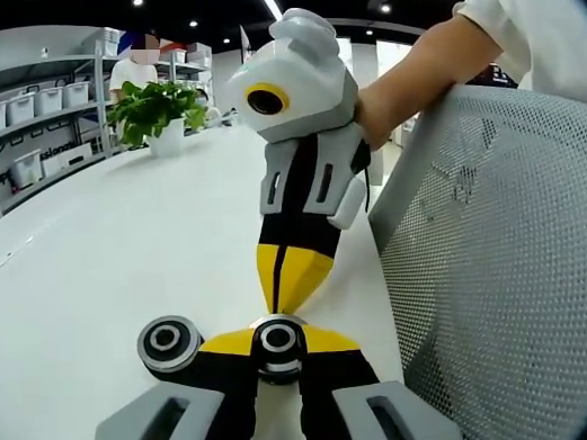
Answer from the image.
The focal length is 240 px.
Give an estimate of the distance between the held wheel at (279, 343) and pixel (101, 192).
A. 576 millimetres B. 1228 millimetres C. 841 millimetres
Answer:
A
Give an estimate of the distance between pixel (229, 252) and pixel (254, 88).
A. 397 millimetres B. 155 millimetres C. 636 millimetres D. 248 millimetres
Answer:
B
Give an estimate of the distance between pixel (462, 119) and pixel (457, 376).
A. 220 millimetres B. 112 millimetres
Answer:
A
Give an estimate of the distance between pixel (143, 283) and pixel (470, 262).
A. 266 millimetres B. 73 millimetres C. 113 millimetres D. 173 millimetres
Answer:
A
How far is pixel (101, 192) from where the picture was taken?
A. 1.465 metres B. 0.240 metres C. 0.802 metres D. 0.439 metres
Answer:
D
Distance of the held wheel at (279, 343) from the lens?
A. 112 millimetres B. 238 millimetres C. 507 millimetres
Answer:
A
